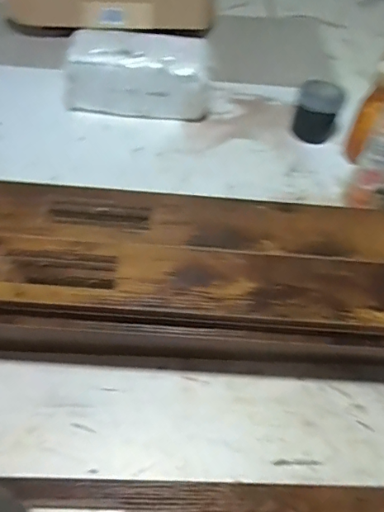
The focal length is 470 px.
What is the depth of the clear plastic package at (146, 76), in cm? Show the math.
Edges: (65, 69), (209, 80)
Actual size ≈ 25.0 cm
Size in the image = sqrt((209 - 65)^2 + (80 - 69)^2) = 144 px
Distance = focal length * actual size / size in the image = 470 * 25.0 / 144 = 81.6 cm
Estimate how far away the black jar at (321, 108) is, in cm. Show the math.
Edges: (325, 81), (309, 144)
Actual size ≈ 11.5 cm
Size in the image = sqrt((325 - 309)^2 + (144 - 81)^2) = 65 px
Distance = focal length * actual size / size in the image = 470 * 11.5 / 65 = 83.2 cm
